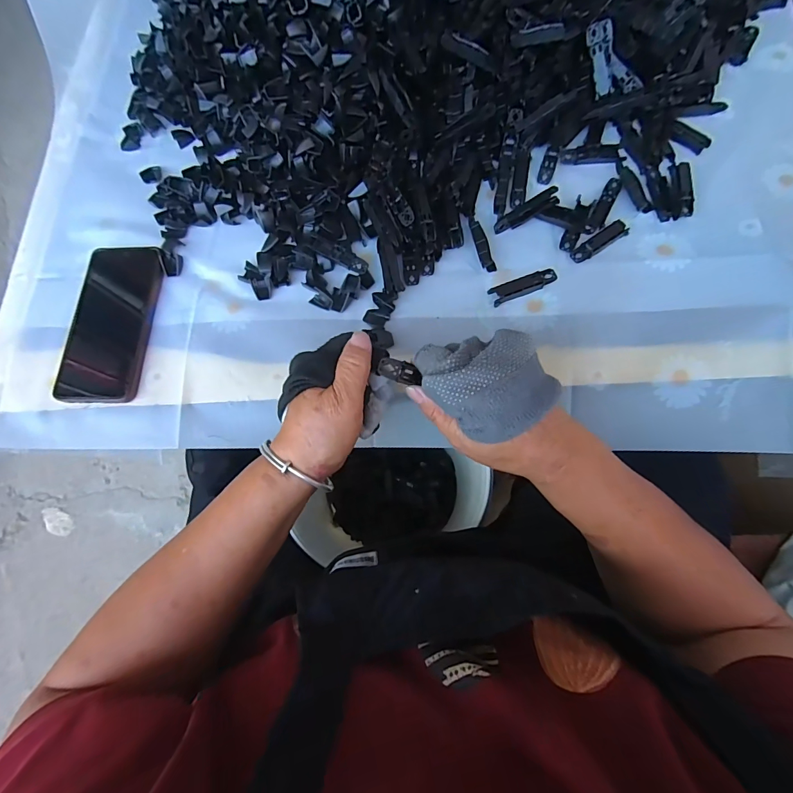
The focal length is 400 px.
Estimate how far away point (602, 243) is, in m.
0.384
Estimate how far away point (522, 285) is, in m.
0.377
